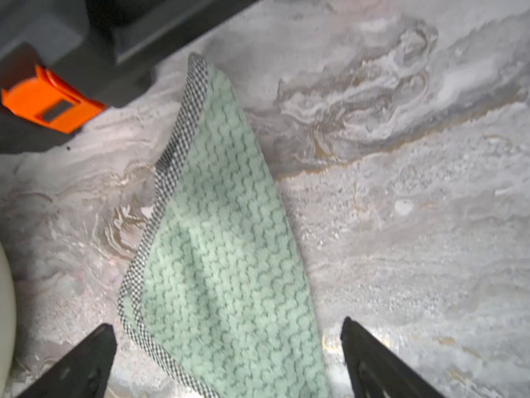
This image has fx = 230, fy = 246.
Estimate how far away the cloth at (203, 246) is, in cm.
16.9
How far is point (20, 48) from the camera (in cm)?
12.7
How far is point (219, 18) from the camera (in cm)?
14.6
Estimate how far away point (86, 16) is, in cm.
12.4
